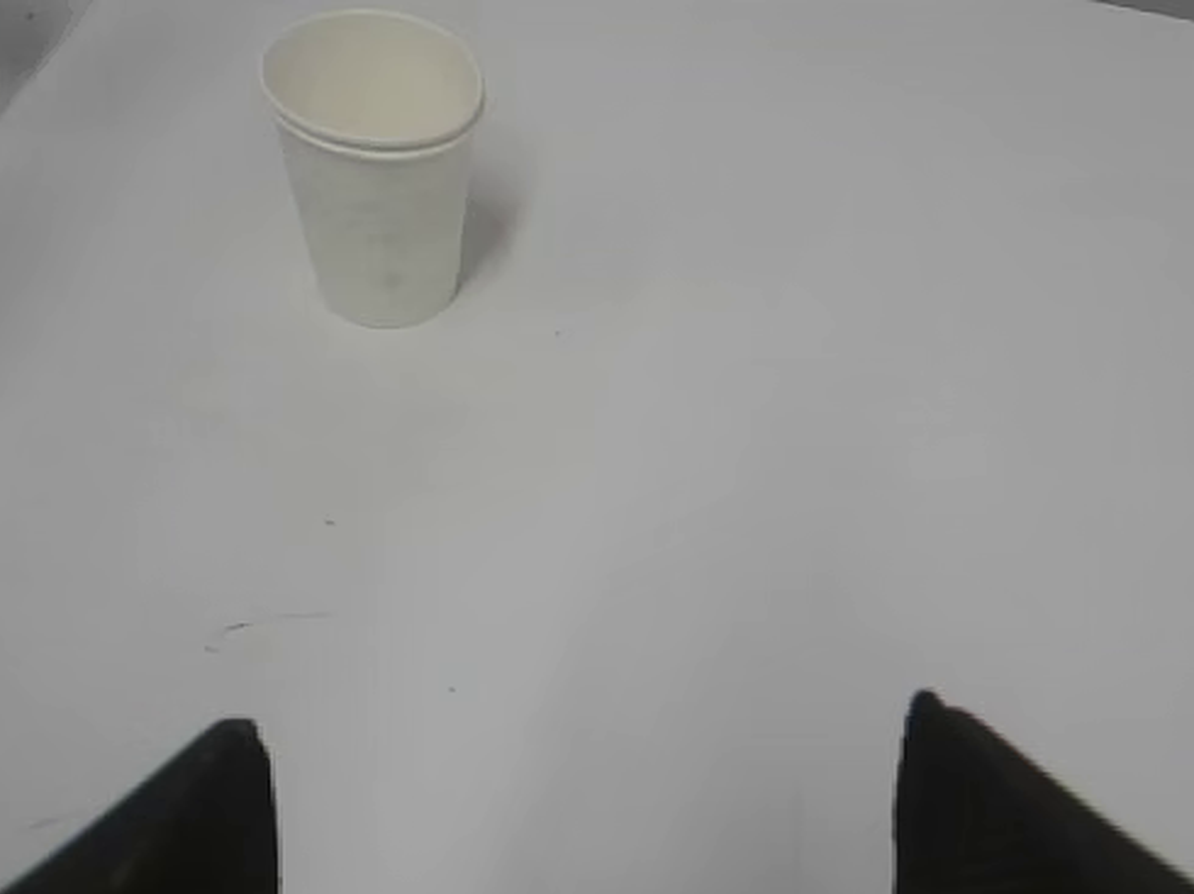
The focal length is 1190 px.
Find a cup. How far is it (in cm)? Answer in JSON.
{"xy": [376, 96], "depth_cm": 42.6}
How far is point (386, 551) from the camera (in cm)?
39.1
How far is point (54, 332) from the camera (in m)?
0.434
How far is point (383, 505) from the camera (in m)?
0.402
